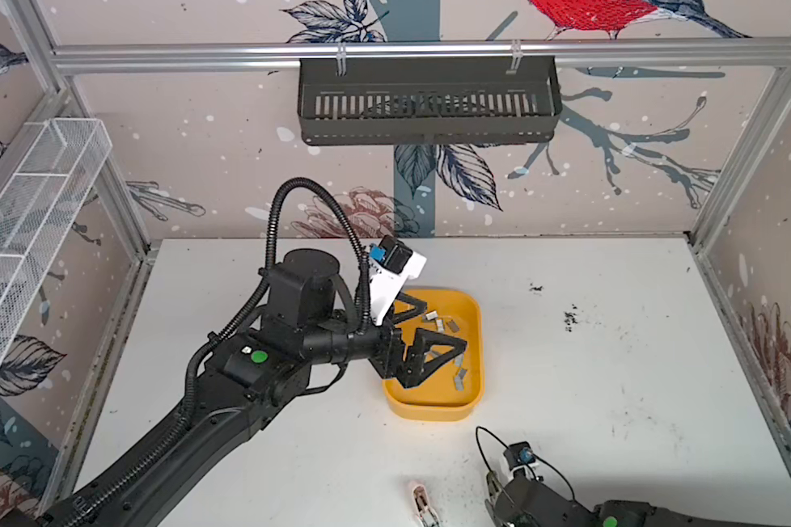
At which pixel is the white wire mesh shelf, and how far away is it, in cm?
(9, 233), 81.5 cm
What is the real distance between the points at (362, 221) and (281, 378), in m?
0.74
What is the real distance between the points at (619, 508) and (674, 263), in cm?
73.1
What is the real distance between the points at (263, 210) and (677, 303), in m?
0.85
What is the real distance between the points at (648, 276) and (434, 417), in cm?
54.4
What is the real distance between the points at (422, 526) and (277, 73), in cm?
76.3
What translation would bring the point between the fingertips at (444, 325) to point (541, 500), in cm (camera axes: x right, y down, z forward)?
10.0, 18.8, -7.1
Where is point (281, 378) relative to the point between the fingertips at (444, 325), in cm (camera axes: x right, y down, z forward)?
-16.8, 4.0, -16.4
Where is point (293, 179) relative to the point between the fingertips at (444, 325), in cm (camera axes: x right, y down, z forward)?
-16.2, -15.2, -13.7
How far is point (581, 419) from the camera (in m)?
0.97
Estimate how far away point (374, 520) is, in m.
0.87
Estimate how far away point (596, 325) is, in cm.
109.2
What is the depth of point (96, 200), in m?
1.13
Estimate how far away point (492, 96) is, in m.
0.96
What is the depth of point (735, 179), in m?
1.13
